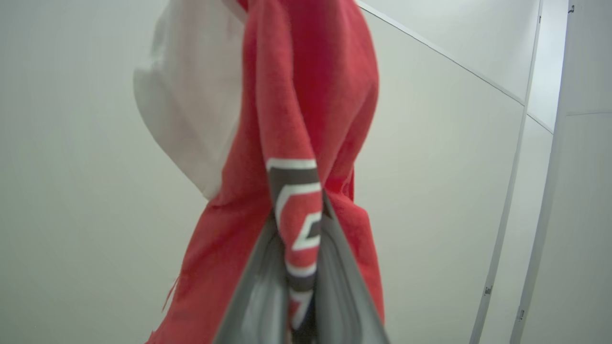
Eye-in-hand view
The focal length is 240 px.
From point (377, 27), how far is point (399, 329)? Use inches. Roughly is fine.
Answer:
Just about 38in.
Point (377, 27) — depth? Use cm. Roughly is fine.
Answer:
Looks like 65cm.
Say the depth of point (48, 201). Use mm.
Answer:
I'd say 416mm.
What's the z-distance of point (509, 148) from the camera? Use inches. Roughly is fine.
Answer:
The depth is 37in.
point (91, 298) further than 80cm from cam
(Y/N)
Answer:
N
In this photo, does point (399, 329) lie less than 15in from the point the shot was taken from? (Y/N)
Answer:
N
